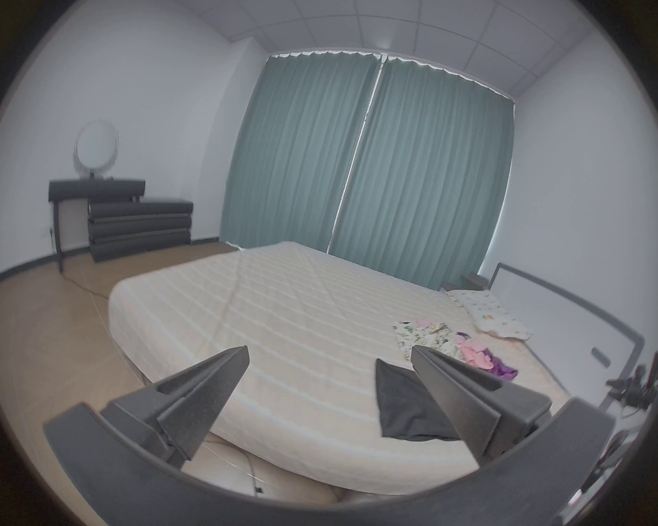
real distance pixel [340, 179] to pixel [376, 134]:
0.62 m
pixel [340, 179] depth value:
1.76 m
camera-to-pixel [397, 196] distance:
1.66 m
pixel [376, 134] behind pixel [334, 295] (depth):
0.68 m
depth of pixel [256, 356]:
0.41 m
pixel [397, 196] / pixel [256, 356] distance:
1.79 m
